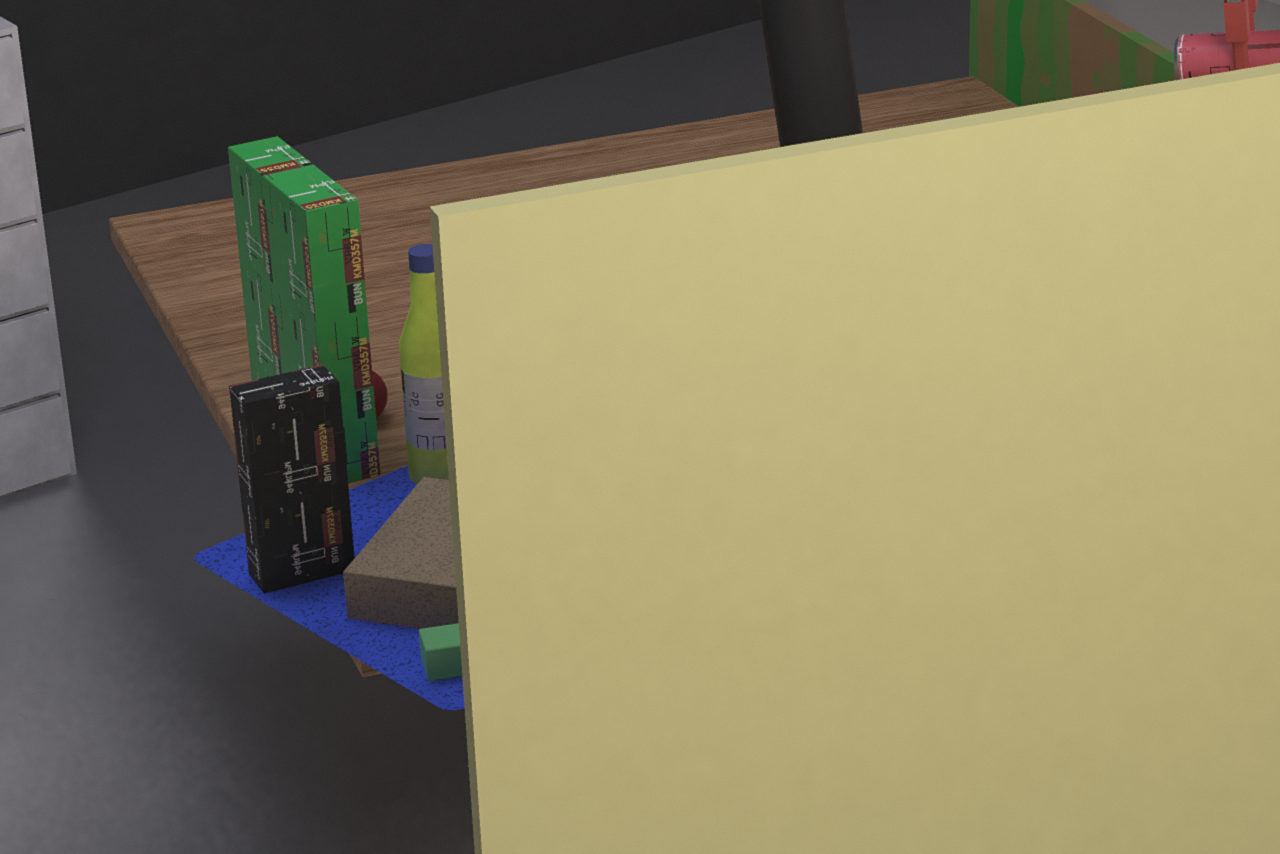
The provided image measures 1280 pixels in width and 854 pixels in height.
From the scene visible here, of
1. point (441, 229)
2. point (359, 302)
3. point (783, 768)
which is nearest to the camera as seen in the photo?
point (441, 229)

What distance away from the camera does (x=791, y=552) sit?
2151 mm

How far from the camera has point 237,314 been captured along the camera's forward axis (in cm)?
313.8

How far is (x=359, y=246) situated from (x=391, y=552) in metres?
0.309

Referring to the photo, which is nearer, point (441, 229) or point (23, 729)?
point (441, 229)

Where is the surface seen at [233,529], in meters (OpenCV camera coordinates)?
(-0.586, 0.148, 4.192)

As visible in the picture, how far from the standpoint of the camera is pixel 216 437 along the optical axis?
4.463 m

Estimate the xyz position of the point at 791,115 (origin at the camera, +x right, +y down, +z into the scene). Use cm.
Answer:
(13.6, -27.9, 261.0)

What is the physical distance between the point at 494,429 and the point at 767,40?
70.3cm

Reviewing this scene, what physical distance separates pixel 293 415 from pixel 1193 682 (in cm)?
79.9

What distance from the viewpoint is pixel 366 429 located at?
2.758 meters

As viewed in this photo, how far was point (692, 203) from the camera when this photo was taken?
2001 millimetres

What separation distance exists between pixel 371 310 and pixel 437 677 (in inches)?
30.73

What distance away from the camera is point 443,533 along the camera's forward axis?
2576mm

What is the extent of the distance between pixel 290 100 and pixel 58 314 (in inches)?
32.94

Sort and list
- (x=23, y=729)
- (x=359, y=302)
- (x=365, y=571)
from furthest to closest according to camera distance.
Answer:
(x=23, y=729)
(x=359, y=302)
(x=365, y=571)

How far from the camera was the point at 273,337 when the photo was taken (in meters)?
2.809

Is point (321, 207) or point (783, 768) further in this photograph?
point (321, 207)

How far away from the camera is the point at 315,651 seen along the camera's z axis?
12.714 ft

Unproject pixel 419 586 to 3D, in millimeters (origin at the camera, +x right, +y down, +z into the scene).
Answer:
(-190, 137, 2501)

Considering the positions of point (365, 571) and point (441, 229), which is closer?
point (441, 229)

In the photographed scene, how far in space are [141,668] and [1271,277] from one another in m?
2.046

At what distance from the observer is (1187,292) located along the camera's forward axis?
2184 millimetres
